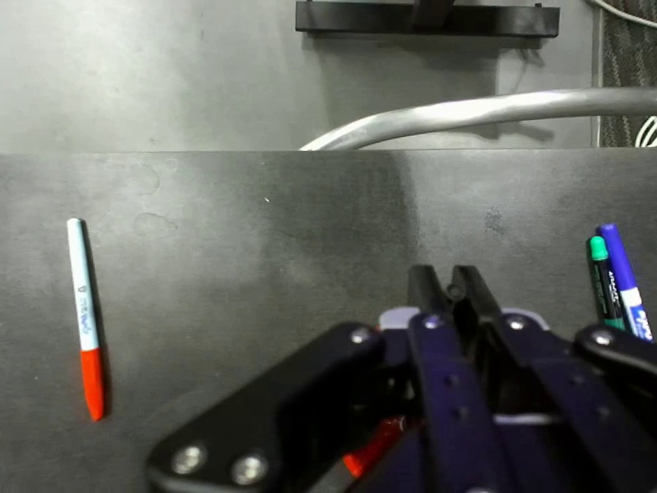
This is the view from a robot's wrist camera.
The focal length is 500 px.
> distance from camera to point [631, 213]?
Point [631, 213] appears at a camera distance of 33.6 centimeters.
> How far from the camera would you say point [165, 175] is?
Along the camera's viewing axis, point [165, 175] is 35.9 centimeters out.
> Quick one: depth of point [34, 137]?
From the viewpoint of this photo, point [34, 137] is 123.5 centimeters away.
